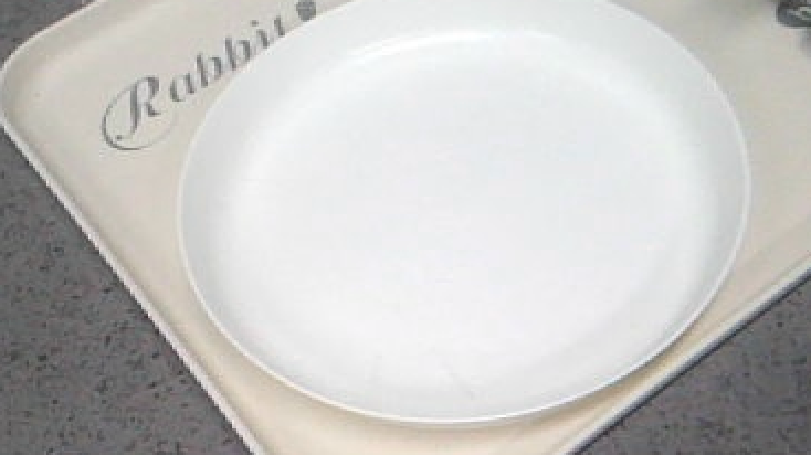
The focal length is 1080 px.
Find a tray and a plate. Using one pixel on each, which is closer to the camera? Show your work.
Tray: at (104, 93), depth ≈ 41.6 cm
Plate: at (467, 193), depth ≈ 36.5 cm
Compare the depths: 36.5 < 41.6
Closer to the camera: plate
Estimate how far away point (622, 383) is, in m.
0.32
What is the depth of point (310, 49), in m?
0.39
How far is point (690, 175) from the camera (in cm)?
35.1
